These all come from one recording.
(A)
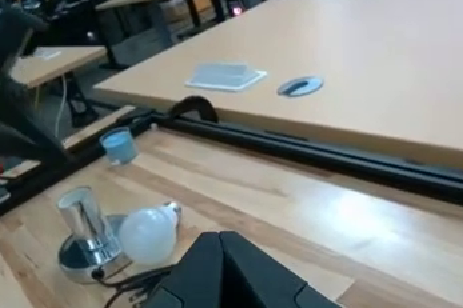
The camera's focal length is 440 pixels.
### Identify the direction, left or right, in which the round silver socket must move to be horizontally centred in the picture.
right

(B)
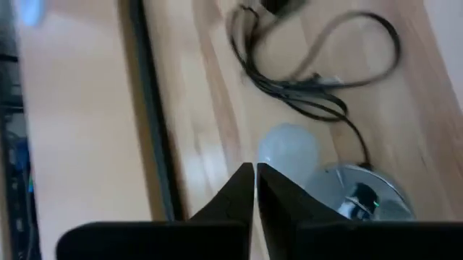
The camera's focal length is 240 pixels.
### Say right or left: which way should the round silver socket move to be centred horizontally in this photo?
left

